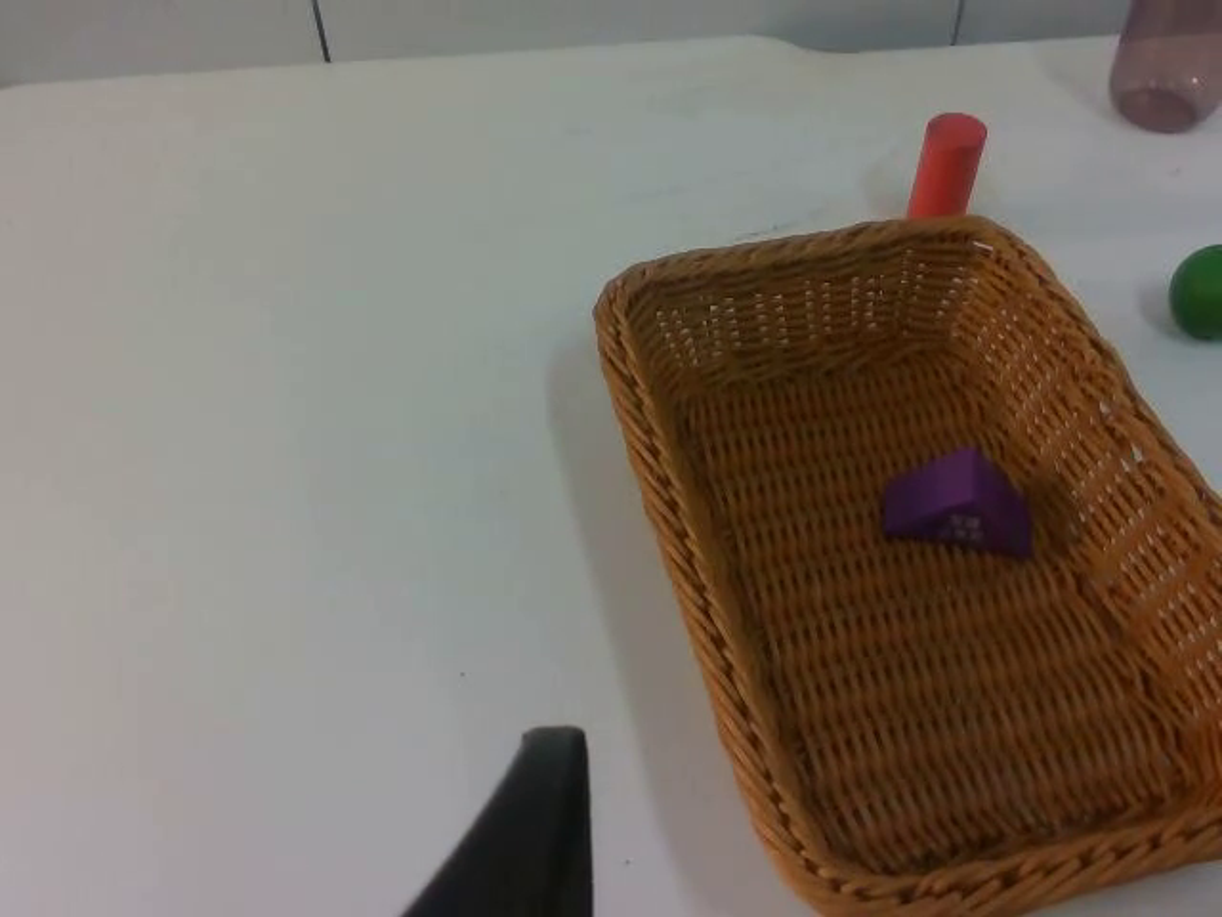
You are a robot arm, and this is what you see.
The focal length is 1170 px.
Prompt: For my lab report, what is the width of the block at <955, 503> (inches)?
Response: That'd be about 1.6 in.

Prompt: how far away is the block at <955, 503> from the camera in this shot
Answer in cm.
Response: Maybe 47.4 cm.

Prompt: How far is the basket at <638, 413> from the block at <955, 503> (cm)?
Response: About 13.3 cm.

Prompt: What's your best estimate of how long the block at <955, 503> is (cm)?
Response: My estimate is 5.8 cm.

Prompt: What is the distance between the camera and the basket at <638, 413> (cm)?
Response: 47.1 cm from the camera.

